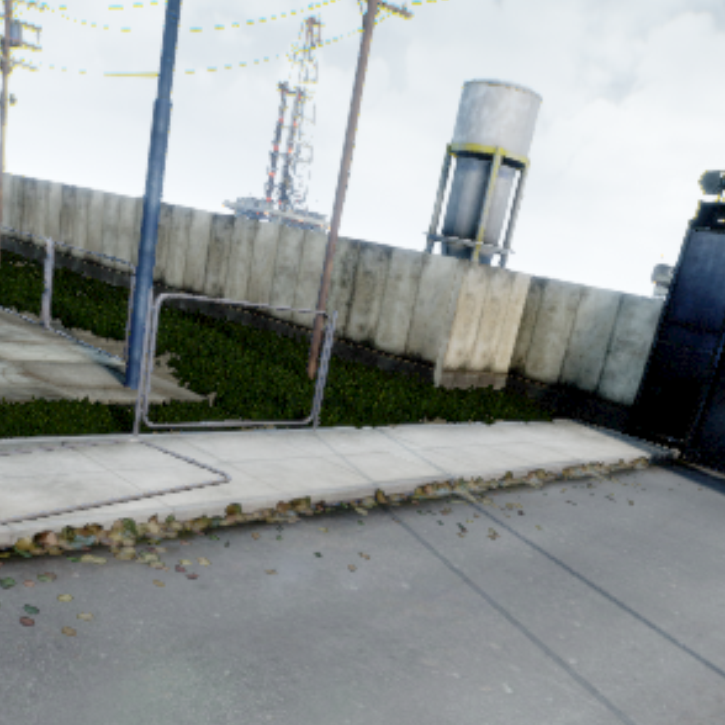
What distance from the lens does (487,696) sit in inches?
258

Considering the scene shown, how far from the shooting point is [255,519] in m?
9.91

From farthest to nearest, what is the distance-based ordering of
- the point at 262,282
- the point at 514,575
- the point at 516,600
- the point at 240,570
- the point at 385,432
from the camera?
the point at 262,282 → the point at 385,432 → the point at 514,575 → the point at 516,600 → the point at 240,570

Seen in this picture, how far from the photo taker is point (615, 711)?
672 centimetres

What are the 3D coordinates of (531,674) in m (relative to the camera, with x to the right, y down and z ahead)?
(1.62, 3.00, 7.13)

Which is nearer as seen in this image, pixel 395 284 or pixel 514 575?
pixel 514 575

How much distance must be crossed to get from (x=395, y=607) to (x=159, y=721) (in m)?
3.27

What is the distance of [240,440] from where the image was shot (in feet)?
42.5

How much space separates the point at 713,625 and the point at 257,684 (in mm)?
6143

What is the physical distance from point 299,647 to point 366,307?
57.6 feet

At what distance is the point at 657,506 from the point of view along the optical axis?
14.8 metres

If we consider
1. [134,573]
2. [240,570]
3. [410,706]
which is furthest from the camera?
[240,570]

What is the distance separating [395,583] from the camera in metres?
8.71

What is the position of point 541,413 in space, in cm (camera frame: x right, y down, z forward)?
(492, 154, 2176)

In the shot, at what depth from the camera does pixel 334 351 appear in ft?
81.0

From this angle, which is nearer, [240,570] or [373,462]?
[240,570]

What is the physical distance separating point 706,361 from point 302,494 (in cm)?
1373

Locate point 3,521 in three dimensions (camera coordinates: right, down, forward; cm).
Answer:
(-362, 164, 779)

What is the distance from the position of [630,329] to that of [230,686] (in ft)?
59.7

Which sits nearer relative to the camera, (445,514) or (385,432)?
(445,514)

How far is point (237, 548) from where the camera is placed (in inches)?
348

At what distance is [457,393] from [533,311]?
4.35 meters

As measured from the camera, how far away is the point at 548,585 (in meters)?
9.57
